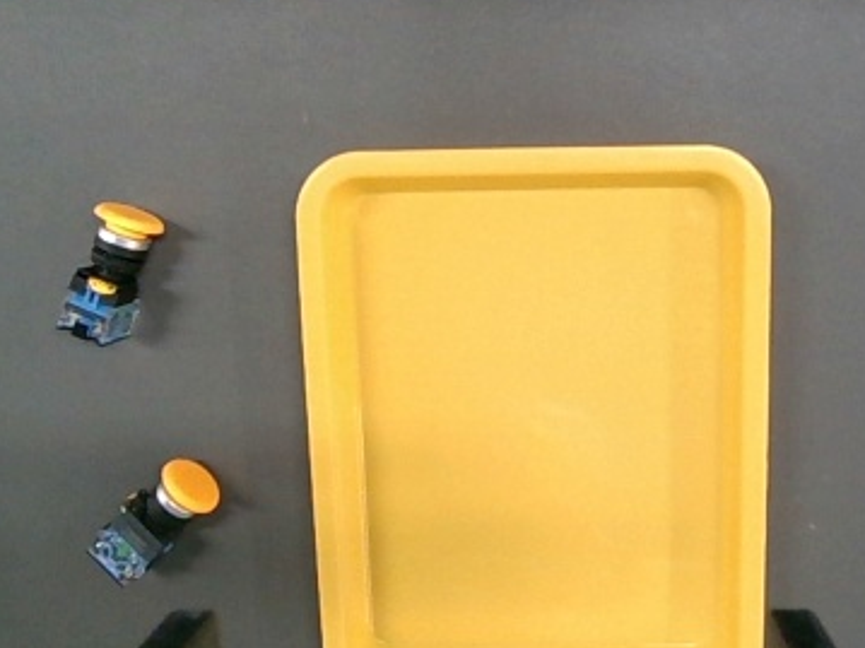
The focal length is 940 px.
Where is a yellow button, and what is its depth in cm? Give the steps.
Pixel: (189, 480)
Opposite edges: (168, 463), (214, 509)
Apparent span = sqrt((214 - 168)^2 + (509 - 463)^2) = 65 px
True span: about 3.9 cm
Distance = focal length * true span / apparent span = 940 * 3.9 / 65 = 56.4 cm
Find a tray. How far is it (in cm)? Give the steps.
Pixel: (538, 324)
Opposite edges: (309, 426), (767, 426)
Apparent span = 767 - 309 = 458 px
True span: about 26.4 cm
Distance = focal length * true span / apparent span = 940 * 26.4 / 458 = 54.2 cm
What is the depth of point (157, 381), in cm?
57.6
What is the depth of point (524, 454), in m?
0.57
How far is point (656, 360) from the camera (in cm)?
55.4
